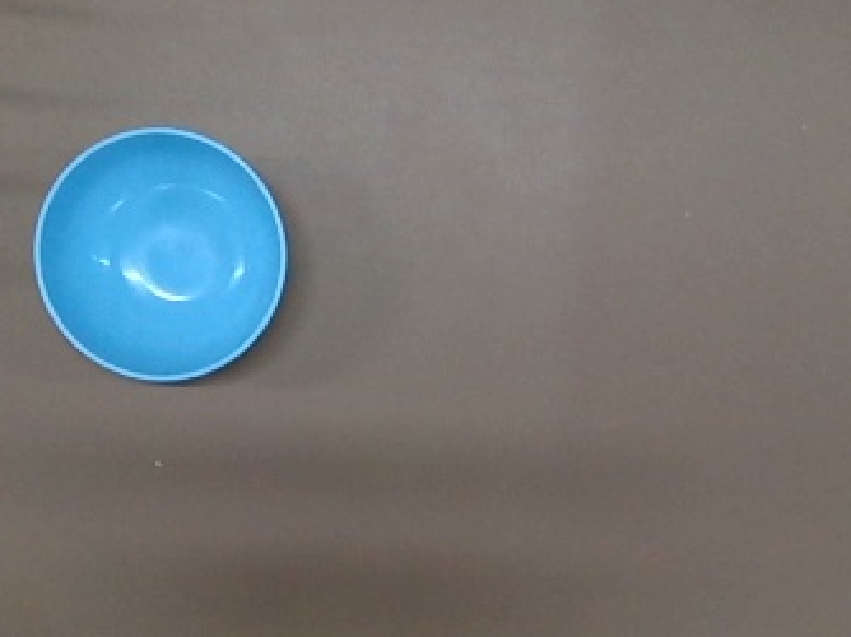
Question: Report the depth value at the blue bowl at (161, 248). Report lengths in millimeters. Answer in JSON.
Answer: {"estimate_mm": 563}

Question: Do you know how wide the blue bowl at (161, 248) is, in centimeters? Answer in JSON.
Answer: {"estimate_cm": 13.7}

